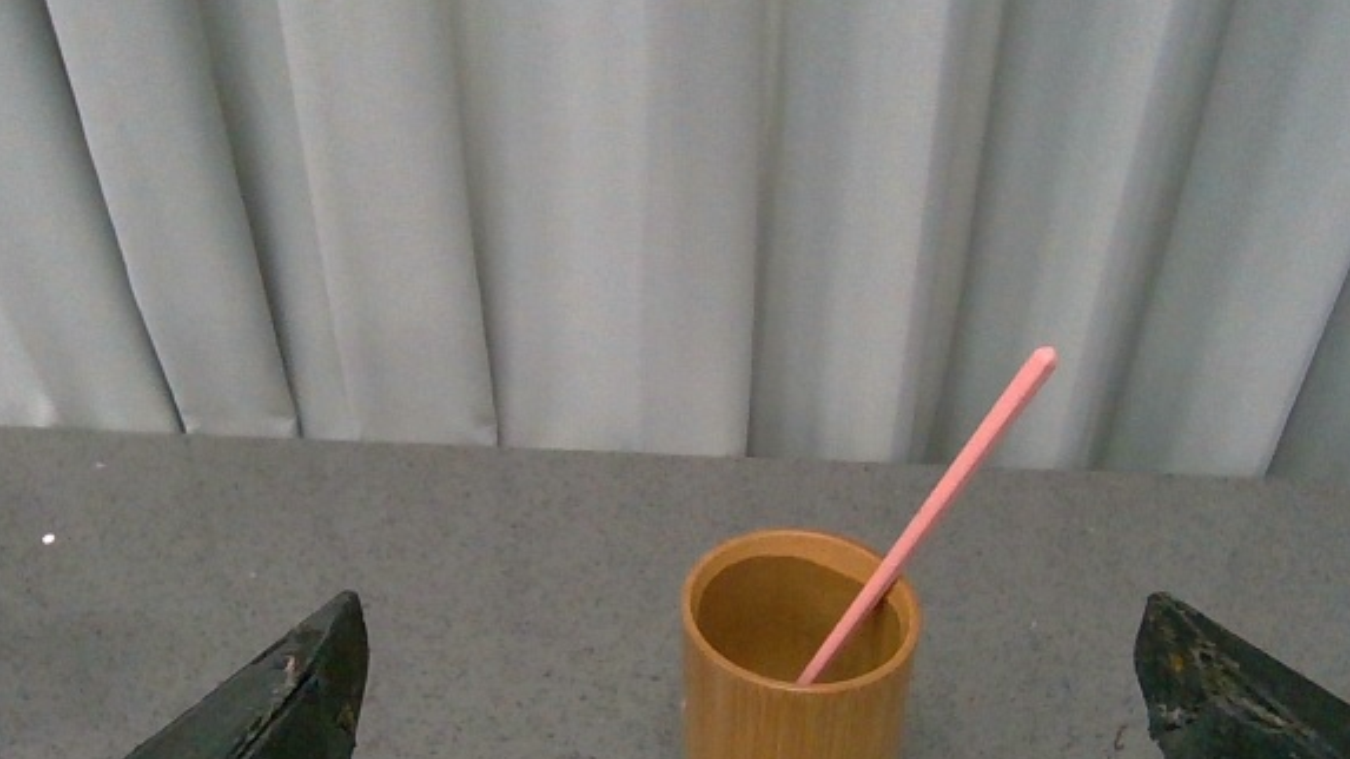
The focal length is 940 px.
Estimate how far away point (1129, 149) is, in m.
0.530
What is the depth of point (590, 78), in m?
0.529
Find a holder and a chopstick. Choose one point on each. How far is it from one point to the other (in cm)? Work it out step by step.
Holder: pixel (797, 741), depth ≈ 30.6 cm
Chopstick: pixel (931, 515), depth ≈ 31.4 cm
Difference in the image plane ≈ 8.6 cm
Depth difference = 31.4 - 30.6 = 0.8 cm
Total distance = sqrt(difference in the image plane^2 + depth difference^2) = sqrt(8.6^2 + 0.8^2) = 8.6 cm
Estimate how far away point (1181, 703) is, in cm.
9.2
